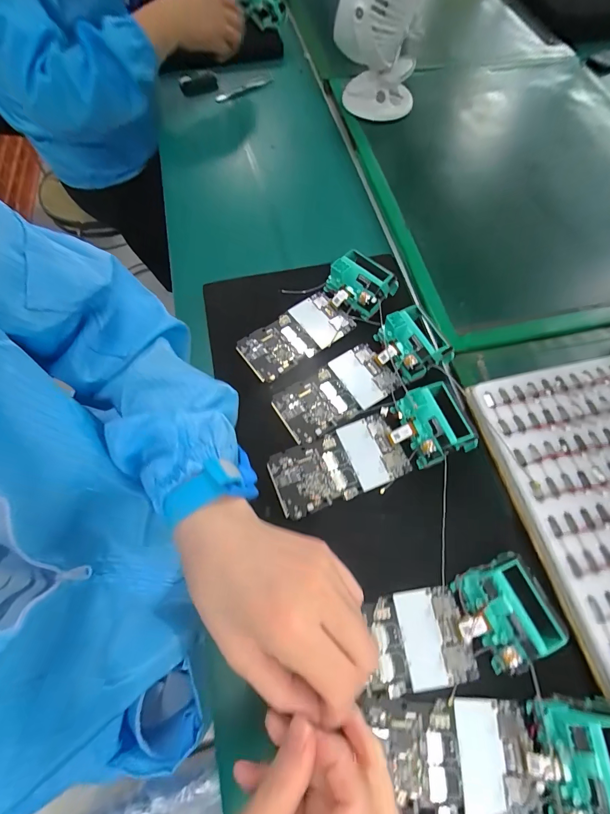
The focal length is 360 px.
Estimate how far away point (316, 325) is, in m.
0.409
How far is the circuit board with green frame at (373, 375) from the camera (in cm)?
39.1
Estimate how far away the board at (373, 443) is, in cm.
35.6
